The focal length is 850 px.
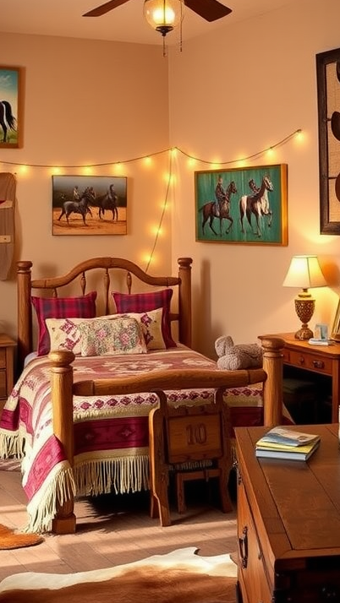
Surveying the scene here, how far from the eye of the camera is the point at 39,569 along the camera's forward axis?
3601 millimetres

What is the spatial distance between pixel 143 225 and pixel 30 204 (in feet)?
3.04

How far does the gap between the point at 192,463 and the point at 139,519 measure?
15.5 inches

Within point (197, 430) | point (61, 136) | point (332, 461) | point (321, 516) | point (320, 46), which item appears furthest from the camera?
point (61, 136)

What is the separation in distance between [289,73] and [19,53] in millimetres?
1993

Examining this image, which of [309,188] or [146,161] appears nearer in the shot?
[309,188]

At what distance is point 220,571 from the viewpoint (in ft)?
11.6

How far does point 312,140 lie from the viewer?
5.24m

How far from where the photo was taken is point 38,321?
234 inches

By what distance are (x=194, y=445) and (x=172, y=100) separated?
3.34m

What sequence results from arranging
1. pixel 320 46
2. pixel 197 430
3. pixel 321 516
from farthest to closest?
1. pixel 320 46
2. pixel 197 430
3. pixel 321 516

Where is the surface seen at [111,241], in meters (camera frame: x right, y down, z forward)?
(-0.45, -0.46, 6.45)

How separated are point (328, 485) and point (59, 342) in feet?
11.3

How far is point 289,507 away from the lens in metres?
2.15

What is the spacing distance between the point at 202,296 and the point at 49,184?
1.42 meters

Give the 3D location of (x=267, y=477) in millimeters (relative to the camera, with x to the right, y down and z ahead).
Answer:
(276, 499, 2410)

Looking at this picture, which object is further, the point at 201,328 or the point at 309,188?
the point at 201,328

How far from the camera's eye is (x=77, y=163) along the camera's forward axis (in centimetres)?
628

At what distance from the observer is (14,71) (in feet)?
19.8

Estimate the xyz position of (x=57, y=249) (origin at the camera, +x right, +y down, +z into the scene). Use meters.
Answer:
(-0.83, -0.39, 6.27)

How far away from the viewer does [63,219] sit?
6.24 metres

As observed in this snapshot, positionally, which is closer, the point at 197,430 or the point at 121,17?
the point at 197,430

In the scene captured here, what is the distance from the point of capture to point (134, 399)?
4237 millimetres
